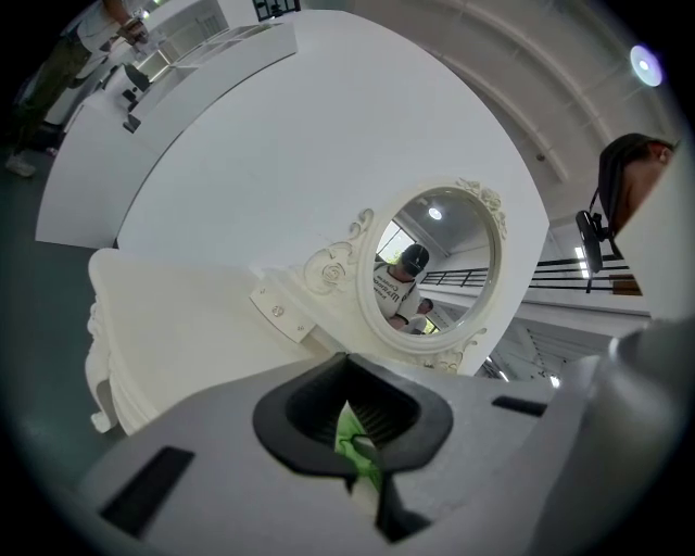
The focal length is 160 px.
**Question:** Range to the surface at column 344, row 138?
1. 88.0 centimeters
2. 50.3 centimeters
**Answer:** 2

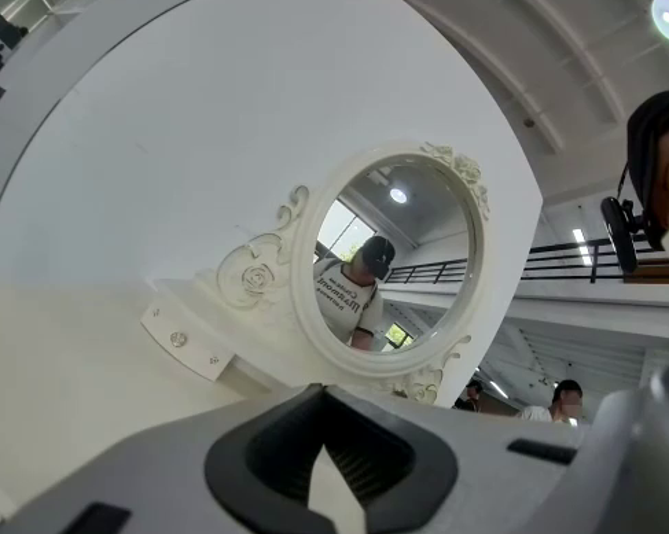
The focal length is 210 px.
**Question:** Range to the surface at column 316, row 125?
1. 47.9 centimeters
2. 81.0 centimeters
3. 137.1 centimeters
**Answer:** 1

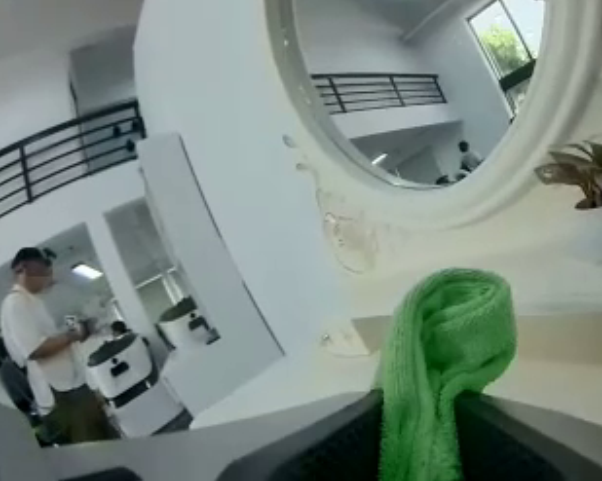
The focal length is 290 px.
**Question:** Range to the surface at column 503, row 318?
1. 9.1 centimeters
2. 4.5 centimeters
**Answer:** 1

